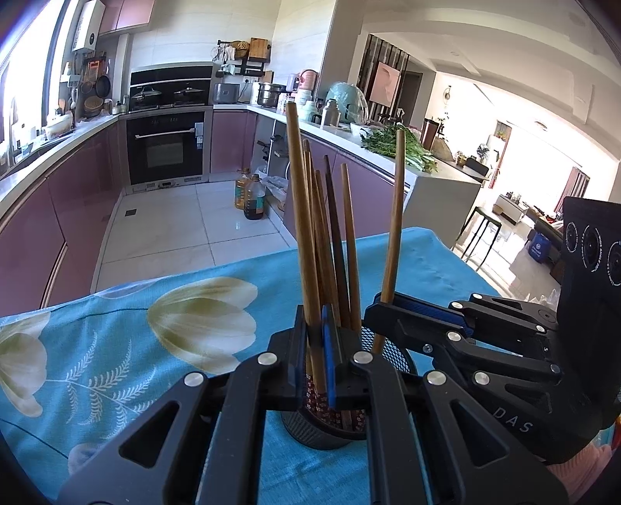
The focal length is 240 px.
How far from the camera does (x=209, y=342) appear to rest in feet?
0.717

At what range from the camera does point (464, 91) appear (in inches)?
132.94

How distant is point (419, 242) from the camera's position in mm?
456

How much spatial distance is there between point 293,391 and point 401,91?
4.478 m

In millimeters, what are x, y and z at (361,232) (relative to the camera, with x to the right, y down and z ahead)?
(186, -70, 914)

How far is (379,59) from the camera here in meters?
2.622

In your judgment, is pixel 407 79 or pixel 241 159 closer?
pixel 241 159

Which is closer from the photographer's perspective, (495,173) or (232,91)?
(232,91)

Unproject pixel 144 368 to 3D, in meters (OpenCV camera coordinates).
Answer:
(-0.166, 0.115, 0.170)

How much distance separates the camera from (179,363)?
190 millimetres

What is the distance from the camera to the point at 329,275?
0.437 feet

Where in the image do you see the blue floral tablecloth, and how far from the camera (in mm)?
[163,334], 204 mm

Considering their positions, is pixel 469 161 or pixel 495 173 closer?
pixel 469 161

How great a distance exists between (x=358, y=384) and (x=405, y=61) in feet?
14.532

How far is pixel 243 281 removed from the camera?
11.14 inches

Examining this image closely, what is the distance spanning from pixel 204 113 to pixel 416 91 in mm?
3730

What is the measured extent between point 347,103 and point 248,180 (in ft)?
2.968

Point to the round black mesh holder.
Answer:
(329, 431)

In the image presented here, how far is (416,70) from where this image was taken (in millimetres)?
3119
